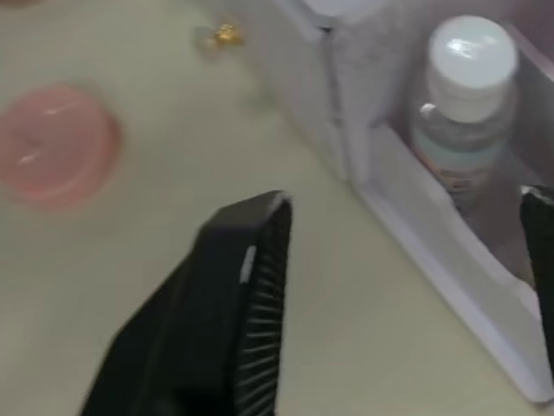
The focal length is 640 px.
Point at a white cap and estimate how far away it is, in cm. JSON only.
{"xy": [471, 69], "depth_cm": 17.5}
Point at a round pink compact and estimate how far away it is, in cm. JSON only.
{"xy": [56, 137], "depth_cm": 28.6}
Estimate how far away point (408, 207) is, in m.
0.240
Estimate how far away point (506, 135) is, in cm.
20.2
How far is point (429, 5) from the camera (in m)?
0.191
